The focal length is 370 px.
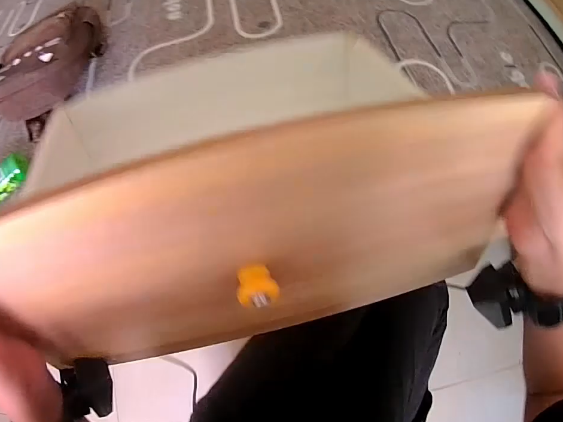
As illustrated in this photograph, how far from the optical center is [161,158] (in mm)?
148

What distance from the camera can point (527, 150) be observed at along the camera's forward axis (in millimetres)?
195

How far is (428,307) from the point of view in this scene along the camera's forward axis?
0.531 m

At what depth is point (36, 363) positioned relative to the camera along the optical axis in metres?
0.204

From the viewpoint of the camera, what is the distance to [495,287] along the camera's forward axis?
10.35 inches

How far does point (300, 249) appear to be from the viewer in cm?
22.2
